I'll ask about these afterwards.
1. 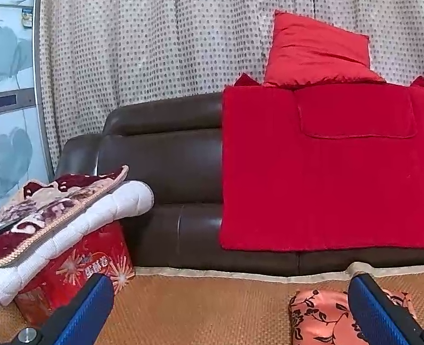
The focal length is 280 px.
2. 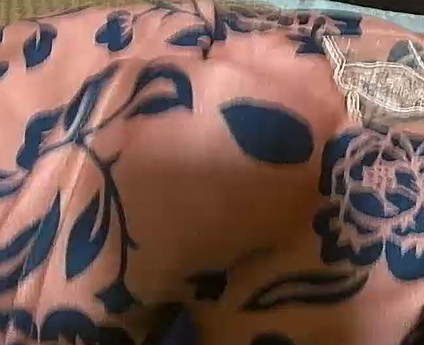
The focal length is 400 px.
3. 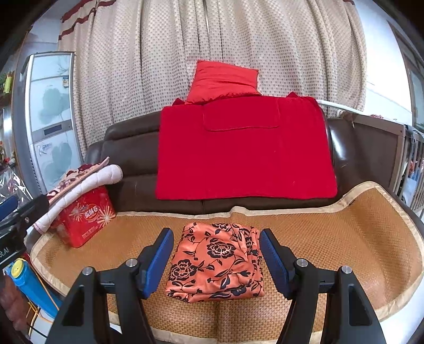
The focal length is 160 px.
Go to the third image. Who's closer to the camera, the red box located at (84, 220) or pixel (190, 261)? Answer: pixel (190, 261)
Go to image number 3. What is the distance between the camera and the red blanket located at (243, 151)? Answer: 70.0 cm
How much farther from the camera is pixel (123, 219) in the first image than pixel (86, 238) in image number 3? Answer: 28.1 cm
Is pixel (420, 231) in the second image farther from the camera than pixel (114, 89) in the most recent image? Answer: no
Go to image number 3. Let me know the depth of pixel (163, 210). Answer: 74.0 cm
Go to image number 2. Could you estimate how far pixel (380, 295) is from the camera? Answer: 10.2 cm
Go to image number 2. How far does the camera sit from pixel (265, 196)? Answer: 12.6 cm
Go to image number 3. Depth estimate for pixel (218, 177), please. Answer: 70.5 cm
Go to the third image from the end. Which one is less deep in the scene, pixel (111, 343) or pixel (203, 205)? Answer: pixel (111, 343)
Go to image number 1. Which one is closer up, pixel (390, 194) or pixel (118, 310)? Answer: pixel (118, 310)
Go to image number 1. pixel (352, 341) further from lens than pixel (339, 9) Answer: no
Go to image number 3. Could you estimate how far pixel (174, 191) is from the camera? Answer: 72.1 cm
